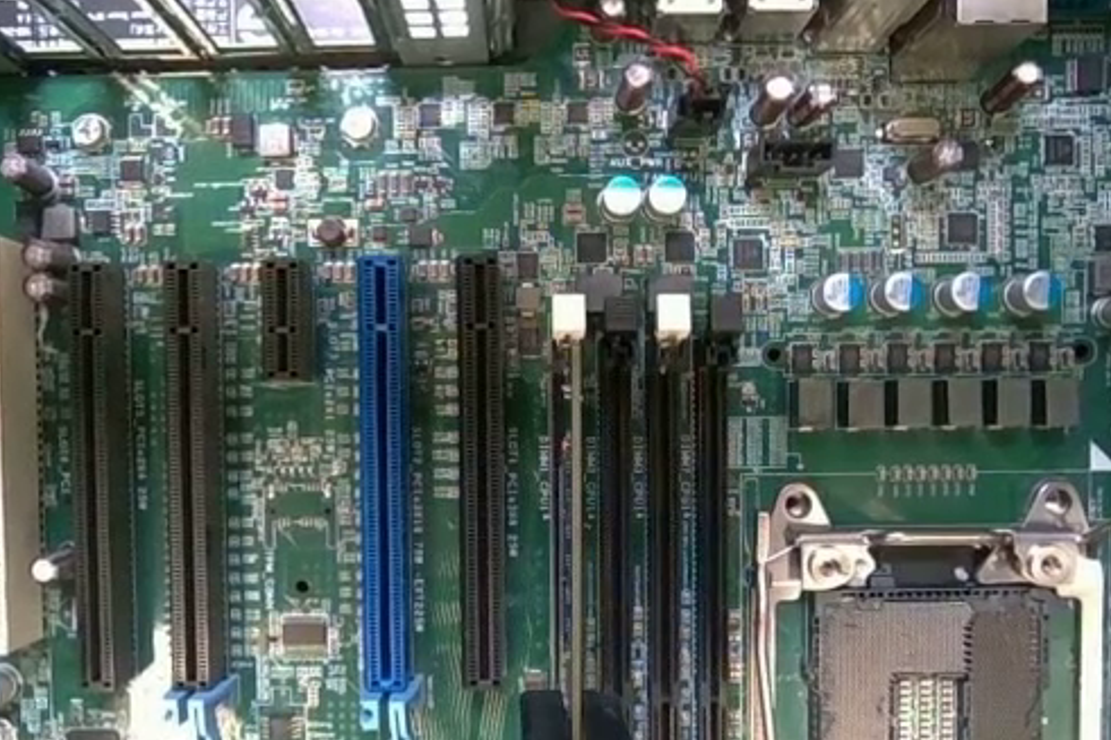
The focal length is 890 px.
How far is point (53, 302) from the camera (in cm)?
19.1
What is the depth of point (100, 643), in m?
0.186
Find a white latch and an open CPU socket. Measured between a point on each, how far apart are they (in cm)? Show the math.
White latch: pixel (571, 315), depth ≈ 17.4 cm
Open CPU socket: pixel (924, 684), depth ≈ 19.0 cm
Gap across the image ≈ 10.9 cm
Depth gap = 19.0 - 17.4 = 1.6 cm
Total distance = sqrt(gap across the image^2 + depth gap^2) = sqrt(10.9^2 + 1.6^2) = 11.0 cm
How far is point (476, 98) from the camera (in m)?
0.191
